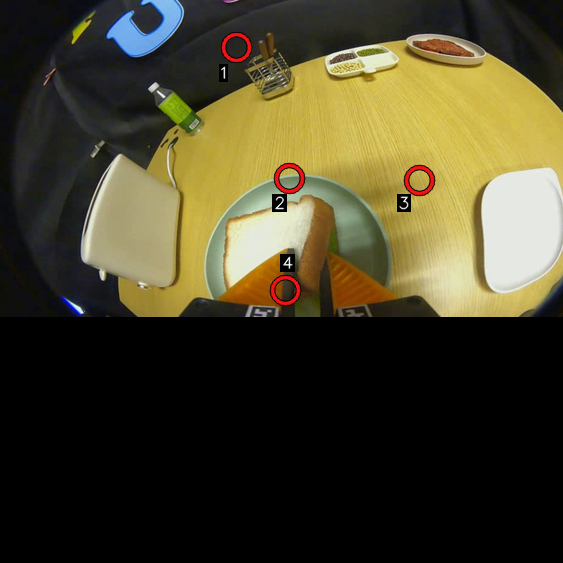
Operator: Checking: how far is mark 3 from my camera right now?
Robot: 174 millimeters
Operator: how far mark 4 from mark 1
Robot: 656 millimeters
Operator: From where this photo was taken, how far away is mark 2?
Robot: 223 millimeters
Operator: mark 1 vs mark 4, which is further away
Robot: mark 1
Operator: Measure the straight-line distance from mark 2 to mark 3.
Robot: 143 millimeters
